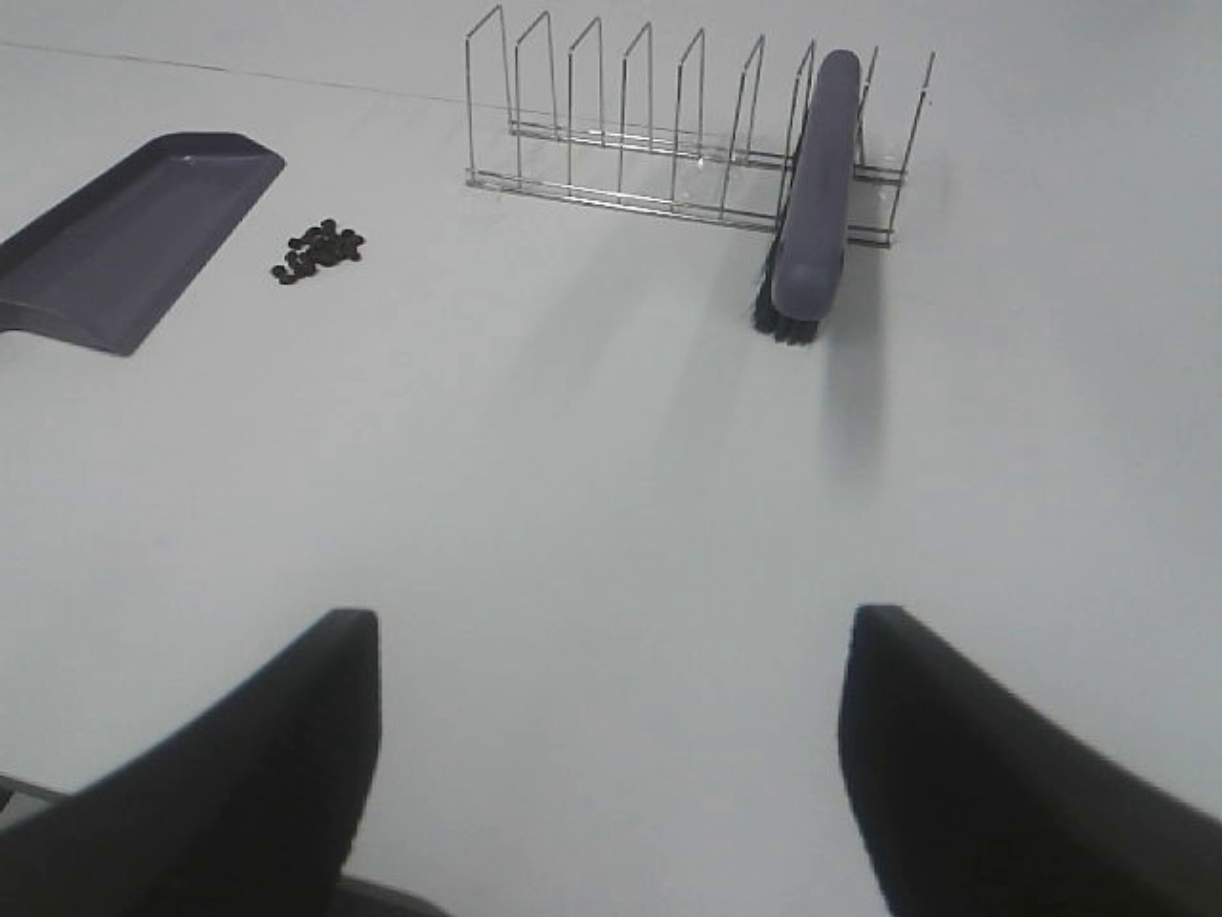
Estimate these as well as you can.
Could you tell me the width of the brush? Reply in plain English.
1.3 inches wide.
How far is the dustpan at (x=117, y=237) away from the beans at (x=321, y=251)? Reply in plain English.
approx 5.1 inches
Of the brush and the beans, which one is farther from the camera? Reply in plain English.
I'd go with the beans.
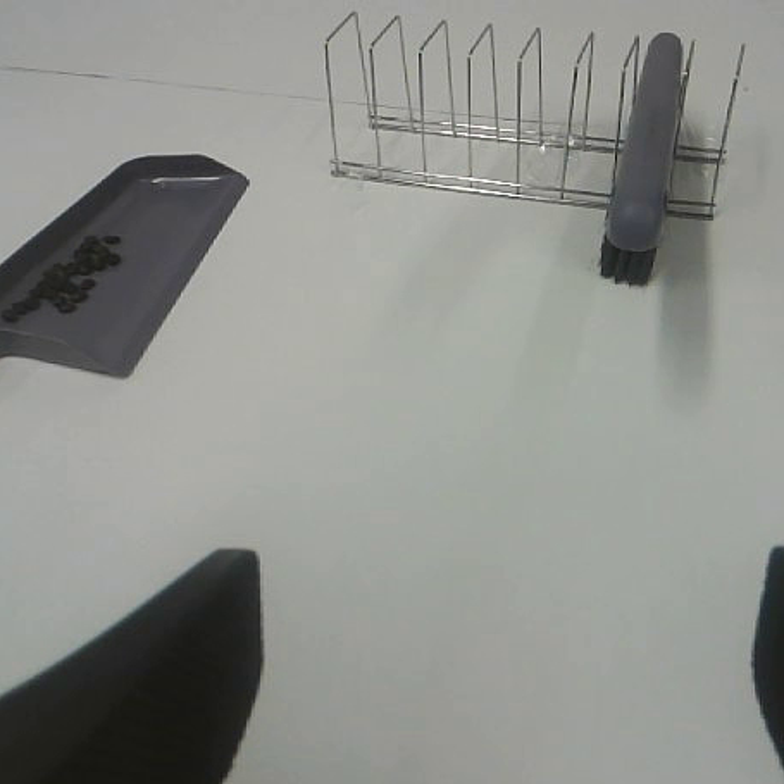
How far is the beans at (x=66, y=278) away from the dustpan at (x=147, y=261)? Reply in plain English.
approx 2.0 inches
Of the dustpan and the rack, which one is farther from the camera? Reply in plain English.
I'd go with the rack.
